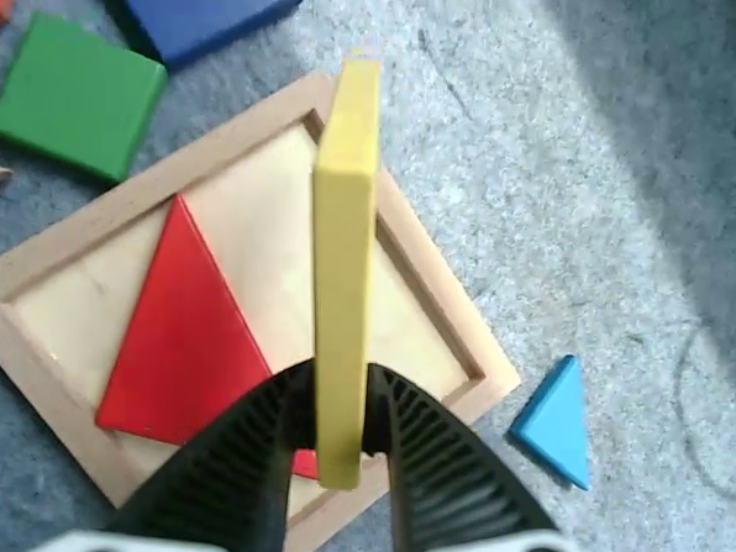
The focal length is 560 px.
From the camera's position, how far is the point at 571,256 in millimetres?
203

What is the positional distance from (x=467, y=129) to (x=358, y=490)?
124 mm

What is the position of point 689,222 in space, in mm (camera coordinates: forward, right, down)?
(217, 126, -21)

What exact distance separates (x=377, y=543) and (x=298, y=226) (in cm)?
10.7

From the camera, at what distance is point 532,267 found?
19.9 cm

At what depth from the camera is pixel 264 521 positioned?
0.267ft

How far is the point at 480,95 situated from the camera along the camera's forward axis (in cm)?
19.3

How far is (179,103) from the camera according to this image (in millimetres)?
167

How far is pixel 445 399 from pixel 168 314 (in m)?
0.09

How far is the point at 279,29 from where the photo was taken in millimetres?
174

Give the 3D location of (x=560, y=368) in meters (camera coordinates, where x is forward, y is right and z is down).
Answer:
(0.196, 0.068, 0.033)

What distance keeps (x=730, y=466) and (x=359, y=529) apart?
0.504ft

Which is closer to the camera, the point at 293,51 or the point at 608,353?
the point at 293,51

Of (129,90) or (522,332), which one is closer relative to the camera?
(129,90)

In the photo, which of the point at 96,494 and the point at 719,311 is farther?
the point at 719,311

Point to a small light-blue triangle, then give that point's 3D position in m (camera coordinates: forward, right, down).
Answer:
(555, 421), at (0.191, 0.064, 0.050)

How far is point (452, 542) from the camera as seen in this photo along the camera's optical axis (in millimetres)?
78

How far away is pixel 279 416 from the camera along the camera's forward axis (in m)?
0.10

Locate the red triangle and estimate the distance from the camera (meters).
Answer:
(178, 332), 0.160 meters

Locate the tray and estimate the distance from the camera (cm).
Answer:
(452, 308), 18.1 cm
